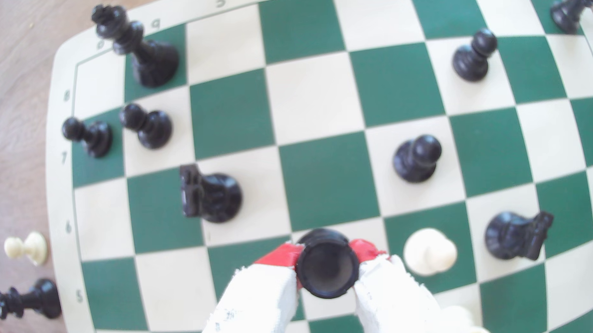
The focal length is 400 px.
Query: Not the pixel distance, the real one: how far is pixel <311, 59> from pixel <576, 259>? A rough figure will do. Tell me briefly.
Result: ~16 cm
Query: Give the 3D distance separating pixel <544, 102> and pixel <375, 86>. A rough figure will do. Tell me briefly.
Result: The distance is about 9 cm.
Query: Say the depth of pixel <576, 259>. A rough figure will do. Tell me briefly.
Result: Approximately 14 cm.
Query: In this picture, how far from the camera is pixel <375, 86>? A rough figure will do. Tell me briefly.
Result: I'd say 17 cm.
